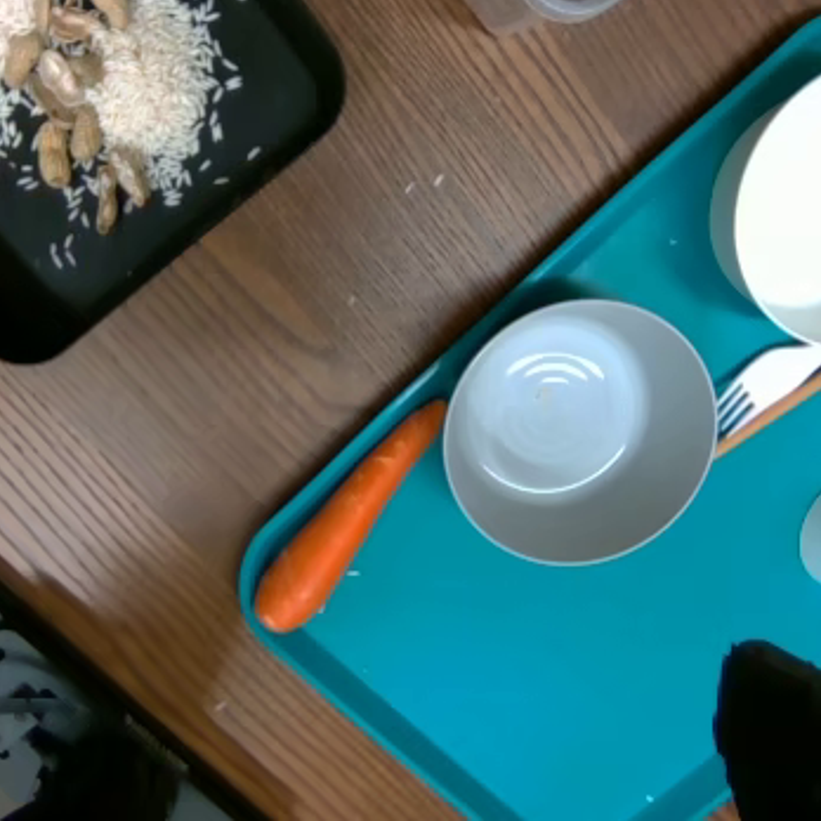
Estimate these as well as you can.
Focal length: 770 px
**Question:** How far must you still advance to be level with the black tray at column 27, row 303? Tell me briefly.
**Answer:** About 25.7cm, forward only.

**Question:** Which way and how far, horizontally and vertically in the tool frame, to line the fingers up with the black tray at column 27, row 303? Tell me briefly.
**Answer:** It's 14.8cm to the left and 4.1cm down.

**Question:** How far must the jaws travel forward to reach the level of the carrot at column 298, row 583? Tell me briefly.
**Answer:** I'd say 21.4cm.

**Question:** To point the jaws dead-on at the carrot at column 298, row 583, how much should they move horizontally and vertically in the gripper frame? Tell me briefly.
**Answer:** Move 2.7cm to the left and 16.4cm down.

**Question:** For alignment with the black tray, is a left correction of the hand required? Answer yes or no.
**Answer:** Yes

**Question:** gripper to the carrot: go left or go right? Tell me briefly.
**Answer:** I'd say left.

